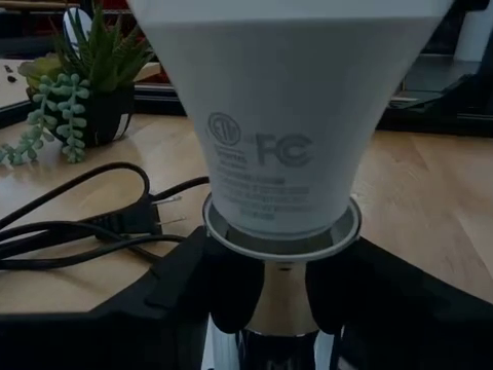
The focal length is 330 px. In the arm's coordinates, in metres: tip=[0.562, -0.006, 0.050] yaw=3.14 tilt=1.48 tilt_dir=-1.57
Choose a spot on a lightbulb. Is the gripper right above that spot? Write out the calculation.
Lightbulb: at (288, 68)
Spot straight below the gripper: (267, 361)
Error right in the image ≈ -0.005 m, ignoring height (the point only appears right of the landing spot because of the viewpoint)
Error up in the image ≈ -0.037 m, ignoring height (the point only appears above the landing spot because of the viewpoint)
Image right, in the arm's axes = (cos(yaw), sin(yaw)) = (cos(3.14), sin(3.14)) = (-1.000, 0.002)
Image up, in the arm's axes = (-sin(yaw), cos(yaw)) = (-0.002, -1.000)
Move = error right × image right + error up × image up = -0.005 × (-1.000, 0.002) + (-0.037) × (-0.002, -1.000) = (0.005, 0.037) m
Goal = tip + move = (0.562, -0.006) + (0.005, 0.037) = (0.567, 0.031) m
Length of the move = √(0.005² + 0.037²) = 0.037 m
Lined up (within 0.02 m)? 0.037 ≥ 0.02, so no
